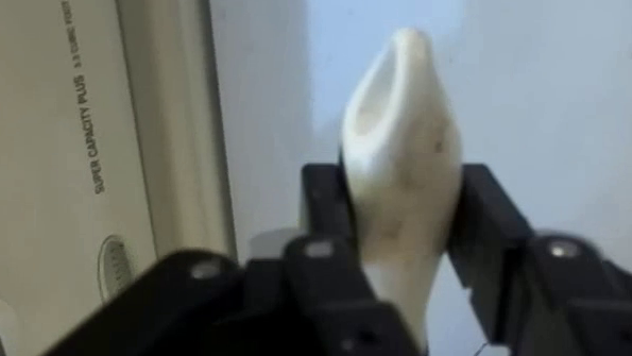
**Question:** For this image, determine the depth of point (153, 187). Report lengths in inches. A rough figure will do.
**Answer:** 13 in or so.

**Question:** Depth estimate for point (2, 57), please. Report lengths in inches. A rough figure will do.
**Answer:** About 11 in from the camera.

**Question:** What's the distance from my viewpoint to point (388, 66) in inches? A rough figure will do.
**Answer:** Roughly 7 in from the viewpoint.

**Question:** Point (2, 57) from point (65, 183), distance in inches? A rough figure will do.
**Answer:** Approximately 2 in.

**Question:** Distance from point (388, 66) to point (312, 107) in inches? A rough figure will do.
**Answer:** About 5 in.

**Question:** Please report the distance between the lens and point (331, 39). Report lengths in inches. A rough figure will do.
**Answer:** Point (331, 39) sits about 11 in away.

